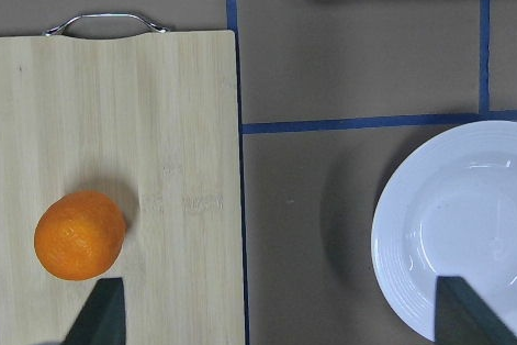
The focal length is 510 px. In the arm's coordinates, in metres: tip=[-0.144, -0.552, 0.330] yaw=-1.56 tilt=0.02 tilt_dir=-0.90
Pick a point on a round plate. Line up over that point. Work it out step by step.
Round plate: at (482, 207)
Spot straight below the gripper: (243, 134)
Error right in the image ≈ 0.236 m
Error up in the image ≈ -0.074 m
Image right, in the arm's axes = (cos(yaw), sin(yaw)) = (cos(-1.56), sin(-1.56)) = (0.011, -1.000)
Image up, in the arm's axes = (-sin(yaw), cos(yaw)) = (1.000, 0.011)
Move = error right × image right + error up × image up = 0.236 × (0.011, -1.000) + (-0.074) × (1.000, 0.011) = (-0.071, -0.237) m
New position = tip + move = (-0.144, -0.552) + (-0.071, -0.237) = (-0.215, -0.789) m
Length of the move = √((-0.071)² + (-0.237)²) = 0.247 m
Already lined up (within 0.02 m)? 0.247 ≥ 0.02, so no
